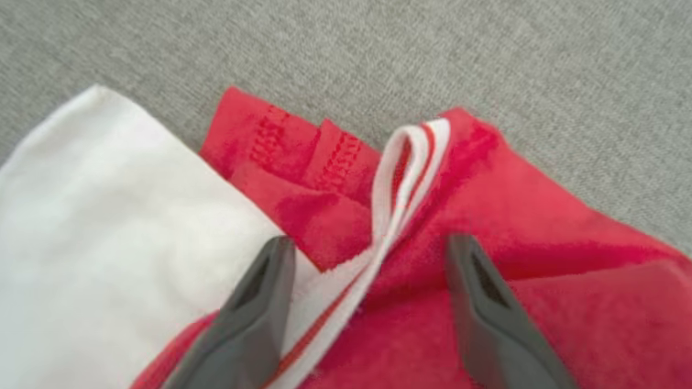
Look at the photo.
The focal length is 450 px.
What distance is the surface at x=179, y=67 from the camera at? Maybe 12.6 cm.
What depth does the camera see the surface at x=493, y=80 at? Maybe 13.7 cm.
Figure out whether the surface at x=239, y=122 or the surface at x=683, y=28 is nearer the camera. Closer: the surface at x=239, y=122
Does the surface at x=251, y=288 sit beyond the 7 cm mark from the camera? Write 1 for yes and 0 for no. 1
From the camera, how far is the surface at x=256, y=89? About 12.7 cm.
Estimate how far from the lens the surface at x=630, y=133 is. Close to 14.2 cm.
